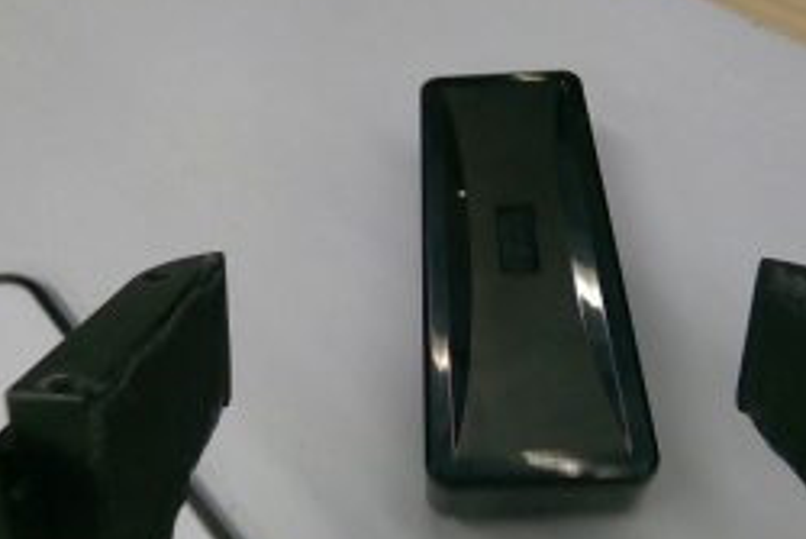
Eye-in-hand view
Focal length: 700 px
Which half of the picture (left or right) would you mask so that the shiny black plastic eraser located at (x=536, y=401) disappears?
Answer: right
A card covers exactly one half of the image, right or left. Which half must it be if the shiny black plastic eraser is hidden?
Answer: right
